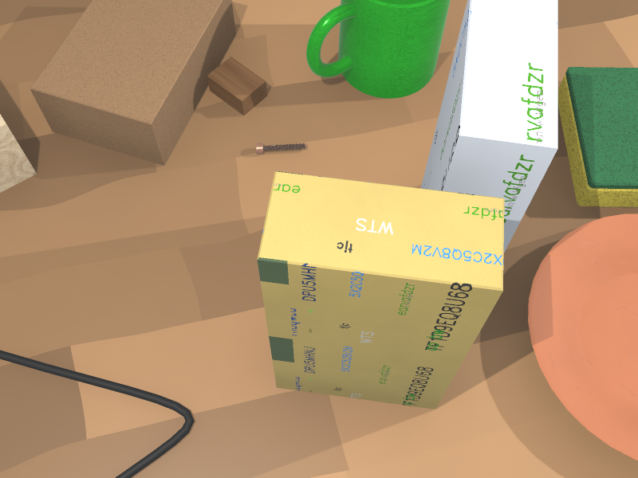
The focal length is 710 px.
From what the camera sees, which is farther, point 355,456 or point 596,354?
point 596,354

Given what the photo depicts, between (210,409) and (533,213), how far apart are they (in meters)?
0.253

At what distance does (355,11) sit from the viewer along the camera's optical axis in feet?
1.565

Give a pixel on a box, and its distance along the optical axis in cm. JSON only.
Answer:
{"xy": [499, 106], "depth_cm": 30.0}

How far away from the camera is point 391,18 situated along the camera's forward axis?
0.467m

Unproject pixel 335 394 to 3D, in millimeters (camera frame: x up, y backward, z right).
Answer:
(-93, -425, 10)

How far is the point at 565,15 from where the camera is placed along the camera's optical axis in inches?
22.83

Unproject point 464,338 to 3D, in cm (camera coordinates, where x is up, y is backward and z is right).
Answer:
(-4.5, -32.0, 6.6)

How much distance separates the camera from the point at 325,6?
1.911ft

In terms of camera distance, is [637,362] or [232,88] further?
[232,88]

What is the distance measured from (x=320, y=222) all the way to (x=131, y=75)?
0.257m

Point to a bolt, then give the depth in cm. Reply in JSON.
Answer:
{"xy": [272, 147], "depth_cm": 50.8}

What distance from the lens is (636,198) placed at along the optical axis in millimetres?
481

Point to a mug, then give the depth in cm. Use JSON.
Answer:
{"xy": [382, 45], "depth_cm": 48.9}

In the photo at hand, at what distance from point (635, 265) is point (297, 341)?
0.246 metres

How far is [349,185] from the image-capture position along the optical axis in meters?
0.295

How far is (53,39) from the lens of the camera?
1.847 ft

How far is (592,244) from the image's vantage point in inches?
18.15

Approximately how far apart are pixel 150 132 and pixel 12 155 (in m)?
0.094

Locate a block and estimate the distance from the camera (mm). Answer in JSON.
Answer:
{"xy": [237, 85], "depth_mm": 520}

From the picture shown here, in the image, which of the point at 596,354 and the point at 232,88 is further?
the point at 232,88
